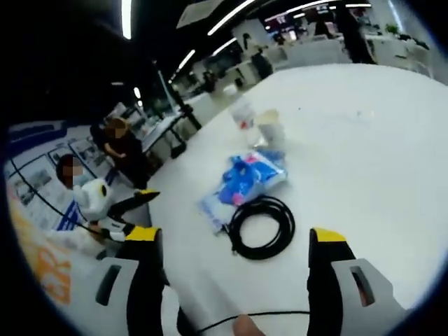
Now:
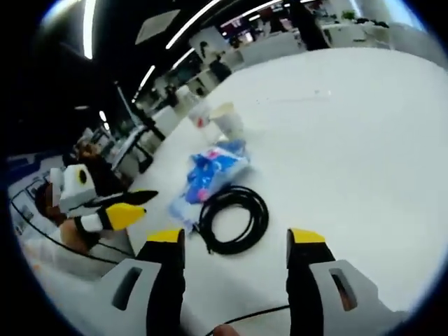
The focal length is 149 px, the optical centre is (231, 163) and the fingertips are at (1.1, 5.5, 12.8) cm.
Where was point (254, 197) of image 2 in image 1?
[285, 211]
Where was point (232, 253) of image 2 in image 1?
[257, 258]
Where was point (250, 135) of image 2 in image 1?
[289, 146]
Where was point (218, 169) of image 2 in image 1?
[258, 178]
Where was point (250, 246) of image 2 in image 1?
[274, 254]
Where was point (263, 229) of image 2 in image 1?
[289, 240]
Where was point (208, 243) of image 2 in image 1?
[234, 245]
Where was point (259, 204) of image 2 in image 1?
[288, 218]
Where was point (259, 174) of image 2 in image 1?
[294, 189]
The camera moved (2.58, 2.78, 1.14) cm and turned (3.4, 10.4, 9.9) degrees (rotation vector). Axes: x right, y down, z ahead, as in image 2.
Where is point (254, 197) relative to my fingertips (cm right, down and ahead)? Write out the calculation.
Same point in image 1: (285, 211)
Lens distortion: too large to triangulate
Depth ≈ 21.6 cm
Right of the camera = (x - centre x) * depth / focal length = (254 - 231) * 21.6 / 149 = 3.3 cm
Down from the camera = (y - centre y) * depth / focal length = (197 - 163) * 21.6 / 149 = 4.9 cm
From the fingertips = (right, down, depth) - fingertips = (3.3, 4.9, 21.6) - (1.1, 5.5, 12.8) = (2.2, -0.6, 8.8) cm
Would the fingertips close on that exact spot? no
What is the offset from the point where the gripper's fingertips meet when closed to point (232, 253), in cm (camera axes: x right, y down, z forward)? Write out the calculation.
Same point in image 1: (257, 258)
Lens distortion: too large to triangulate
Depth ≈ 17.3 cm
Right of the camera ≈ 0.1 cm
Down from the camera ≈ 11.9 cm
From the fingertips = (right, down, depth) - fingertips = (0.1, 11.9, 17.3) - (1.1, 5.5, 12.8) = (-1.0, 6.4, 4.5) cm
Would the fingertips close on that exact spot? no
